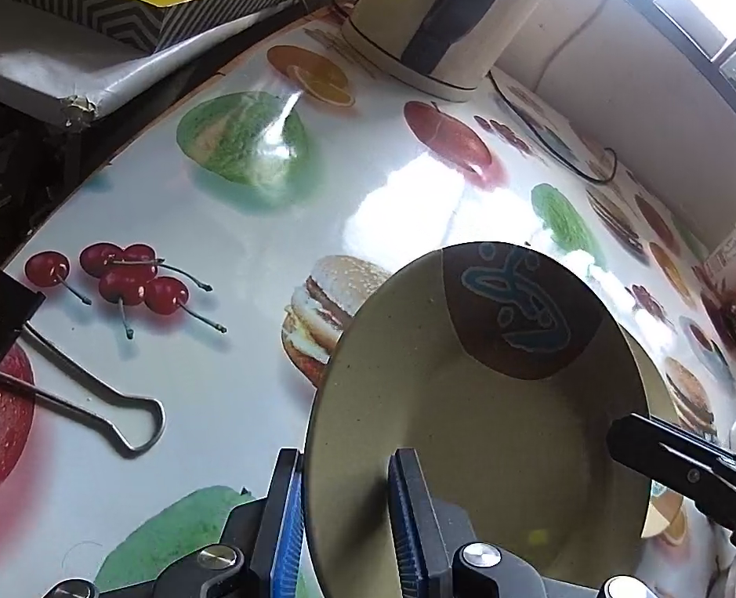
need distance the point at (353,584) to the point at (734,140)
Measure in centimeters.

80.4 centimeters.

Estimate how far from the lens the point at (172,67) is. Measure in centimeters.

28.9 centimeters.

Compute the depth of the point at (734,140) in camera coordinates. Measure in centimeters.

56.0 centimeters.

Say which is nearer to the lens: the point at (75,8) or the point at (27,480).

The point at (27,480).

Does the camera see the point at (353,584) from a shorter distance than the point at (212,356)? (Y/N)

Y.

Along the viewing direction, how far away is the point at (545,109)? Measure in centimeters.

58.0 centimeters.

